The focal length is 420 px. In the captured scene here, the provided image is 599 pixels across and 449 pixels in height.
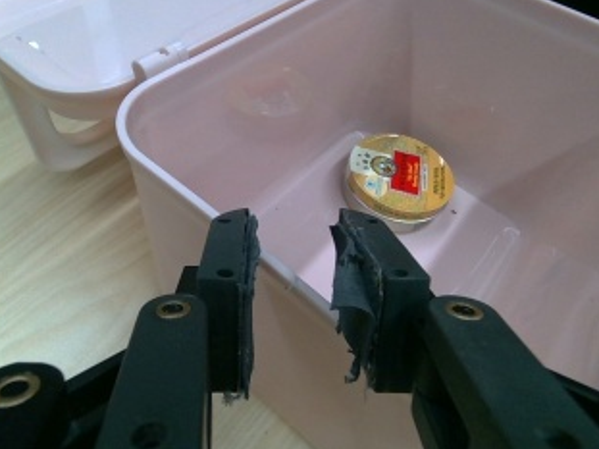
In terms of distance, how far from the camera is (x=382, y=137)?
0.297 meters

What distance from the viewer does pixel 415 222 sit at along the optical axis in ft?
0.875

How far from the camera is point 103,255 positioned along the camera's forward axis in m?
0.236

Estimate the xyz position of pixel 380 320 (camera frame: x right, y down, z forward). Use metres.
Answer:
(0.015, 0.018, 0.080)

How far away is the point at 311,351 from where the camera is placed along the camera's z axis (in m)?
0.111

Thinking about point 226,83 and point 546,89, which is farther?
point 546,89

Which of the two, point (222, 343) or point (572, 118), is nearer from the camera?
point (222, 343)

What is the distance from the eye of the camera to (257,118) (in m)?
0.211

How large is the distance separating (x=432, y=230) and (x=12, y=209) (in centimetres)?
26.9

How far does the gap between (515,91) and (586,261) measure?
11.9cm

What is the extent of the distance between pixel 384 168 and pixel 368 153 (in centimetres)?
1.6

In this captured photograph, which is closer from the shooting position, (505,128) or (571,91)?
(571,91)

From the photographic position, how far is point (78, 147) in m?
0.226

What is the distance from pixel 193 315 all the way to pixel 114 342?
0.551 ft

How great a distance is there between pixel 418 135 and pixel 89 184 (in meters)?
0.231

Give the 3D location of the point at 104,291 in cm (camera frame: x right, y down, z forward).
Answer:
(-10.9, 3.8, 22.4)

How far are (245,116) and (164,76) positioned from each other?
6.3 cm

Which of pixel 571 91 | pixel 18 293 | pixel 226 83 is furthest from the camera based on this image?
pixel 571 91

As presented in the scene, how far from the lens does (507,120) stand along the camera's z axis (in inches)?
10.46

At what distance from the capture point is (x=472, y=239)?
0.287m

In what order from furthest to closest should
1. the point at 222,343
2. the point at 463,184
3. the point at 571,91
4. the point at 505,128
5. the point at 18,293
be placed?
the point at 463,184 → the point at 505,128 → the point at 571,91 → the point at 18,293 → the point at 222,343

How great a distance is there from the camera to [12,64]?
0.151 metres

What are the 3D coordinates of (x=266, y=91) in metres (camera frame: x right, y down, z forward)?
(-0.016, -0.065, 0.205)
